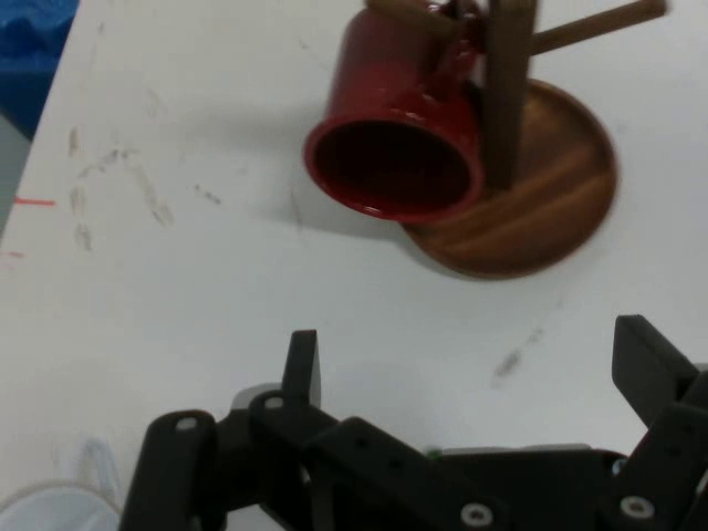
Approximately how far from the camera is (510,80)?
33.0 centimetres

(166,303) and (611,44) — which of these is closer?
(166,303)

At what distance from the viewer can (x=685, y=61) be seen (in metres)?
0.475

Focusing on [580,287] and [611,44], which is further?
[611,44]

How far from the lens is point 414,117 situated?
1.071 ft

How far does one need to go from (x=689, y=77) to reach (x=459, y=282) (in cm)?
22.2

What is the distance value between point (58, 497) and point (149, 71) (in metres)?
0.315

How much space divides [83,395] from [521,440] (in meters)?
0.269

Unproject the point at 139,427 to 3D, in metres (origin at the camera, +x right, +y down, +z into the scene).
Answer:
(-0.130, 0.099, 0.410)

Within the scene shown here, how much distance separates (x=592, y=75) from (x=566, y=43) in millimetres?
191

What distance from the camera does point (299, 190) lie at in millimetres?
465

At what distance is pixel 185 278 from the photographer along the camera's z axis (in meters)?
0.448

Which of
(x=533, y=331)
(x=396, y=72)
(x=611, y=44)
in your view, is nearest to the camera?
(x=396, y=72)

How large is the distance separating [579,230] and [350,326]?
0.503 feet

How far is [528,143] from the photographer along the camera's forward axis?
44.1cm

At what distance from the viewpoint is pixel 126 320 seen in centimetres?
44.0

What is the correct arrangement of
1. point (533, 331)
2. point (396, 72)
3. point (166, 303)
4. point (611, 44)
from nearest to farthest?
point (396, 72), point (533, 331), point (166, 303), point (611, 44)

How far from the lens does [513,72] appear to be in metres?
0.325

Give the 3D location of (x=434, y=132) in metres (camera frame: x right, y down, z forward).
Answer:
(0.039, -0.065, 0.330)

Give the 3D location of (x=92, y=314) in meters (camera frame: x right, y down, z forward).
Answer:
(-0.173, 0.033, 0.445)

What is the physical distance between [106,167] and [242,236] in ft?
0.399

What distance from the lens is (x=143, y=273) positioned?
0.453 meters
